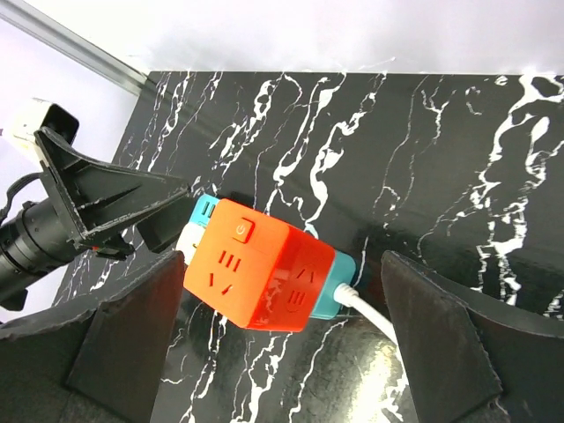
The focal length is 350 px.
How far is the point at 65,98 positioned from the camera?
0.499m

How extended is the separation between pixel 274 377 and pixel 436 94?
0.240 m

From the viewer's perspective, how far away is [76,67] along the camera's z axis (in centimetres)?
49.7

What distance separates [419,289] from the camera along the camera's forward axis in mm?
107

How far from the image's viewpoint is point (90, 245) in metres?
0.248

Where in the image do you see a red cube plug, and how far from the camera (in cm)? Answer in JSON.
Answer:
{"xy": [260, 274], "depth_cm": 17.8}

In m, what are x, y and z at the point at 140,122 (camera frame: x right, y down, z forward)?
(-0.211, -0.135, 0.500)

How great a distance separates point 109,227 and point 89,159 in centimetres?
5.9

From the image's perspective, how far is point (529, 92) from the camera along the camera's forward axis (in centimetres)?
21.0

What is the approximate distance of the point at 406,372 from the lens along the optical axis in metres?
0.120

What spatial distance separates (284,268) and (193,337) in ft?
0.611

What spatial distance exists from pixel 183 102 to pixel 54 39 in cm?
20.4

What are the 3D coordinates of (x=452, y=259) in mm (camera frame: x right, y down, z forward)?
(103, 27, 211)

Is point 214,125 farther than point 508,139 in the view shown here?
Yes

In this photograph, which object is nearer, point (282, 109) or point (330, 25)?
point (330, 25)

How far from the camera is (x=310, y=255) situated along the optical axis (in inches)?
7.76

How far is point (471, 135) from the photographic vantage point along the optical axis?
223 mm

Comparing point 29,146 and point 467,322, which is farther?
point 29,146
